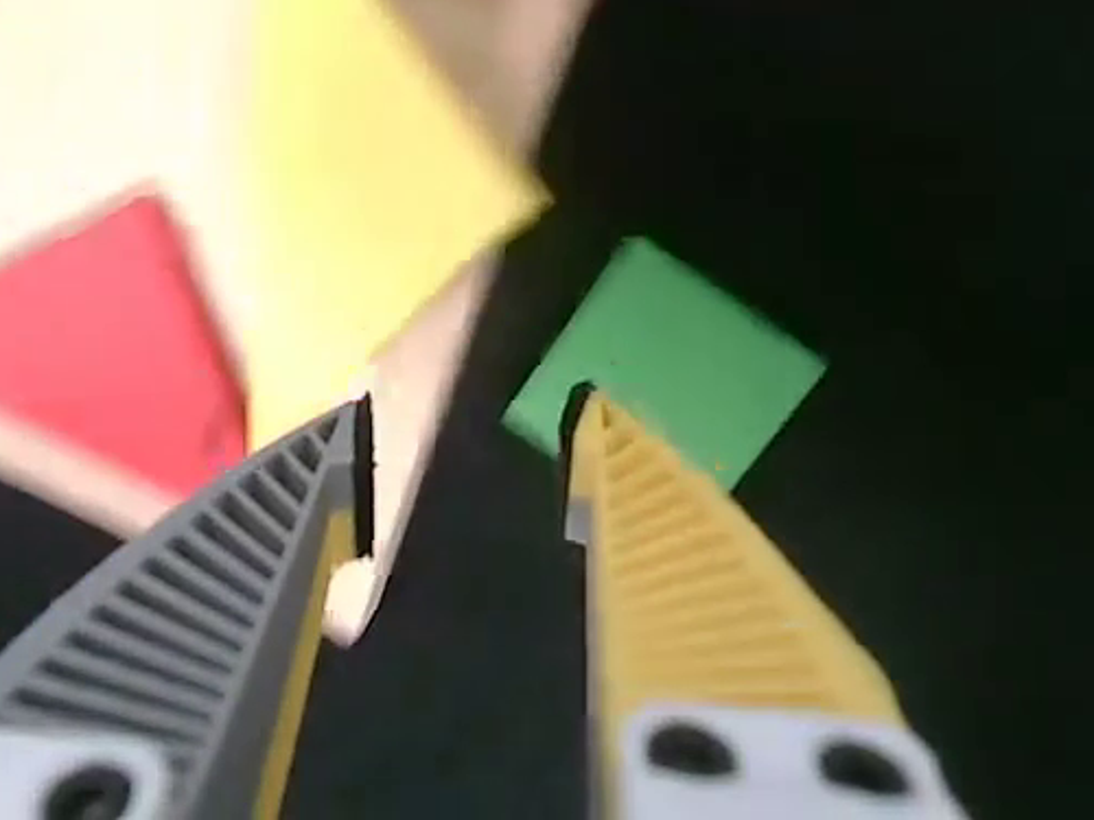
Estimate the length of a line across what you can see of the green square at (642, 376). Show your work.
Actual size ≈ 3.5 cm
Opposite edges: (570, 326), (757, 455)
Apparent size = √((757 − 570)² + (455 − 326)²) = 227 px
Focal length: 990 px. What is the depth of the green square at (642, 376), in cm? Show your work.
Depth = focal length × actual size ÷ apparent size = 990 × 3.5 ÷ 227 = 15.3 cm
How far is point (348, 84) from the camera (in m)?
0.17
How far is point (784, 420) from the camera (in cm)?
15.3
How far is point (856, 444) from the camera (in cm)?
15.8
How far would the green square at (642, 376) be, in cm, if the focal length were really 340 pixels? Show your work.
Depth = focal length × actual size ÷ apparent size = 340 × 3.5 ÷ 227 = 5.2 cm
